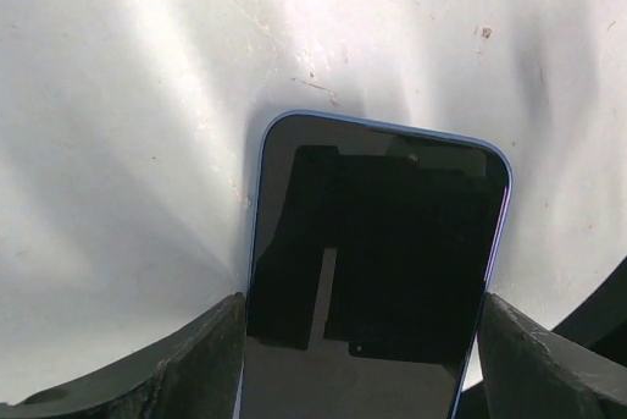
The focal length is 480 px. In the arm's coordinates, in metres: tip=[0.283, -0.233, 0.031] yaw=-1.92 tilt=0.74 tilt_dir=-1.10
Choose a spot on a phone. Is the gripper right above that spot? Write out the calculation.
Phone: pixel (376, 269)
Where the gripper would land: (355, 300)
Gap right in the image ≈ 0.007 m
Gap up in the image ≈ 0.010 m
Image right, in the arm's axes = (cos(yaw), sin(yaw)) = (cos(-1.92), sin(-1.92)) = (-0.342, -0.940)
Image up, in the arm's axes = (-sin(yaw), cos(yaw)) = (0.940, -0.342)
Move = gap right × image right + gap up × image up = 0.007 × (-0.342, -0.940) + 0.010 × (0.940, -0.342) = (0.007, -0.010) m
Target = tip + move = (0.283, -0.233) + (0.007, -0.010) = (0.290, -0.243) m
Length of the move = √(0.007² + (-0.010)²) = 0.012 m
Lined up (within 0.02 m)? 0.012 < 0.02, so yes
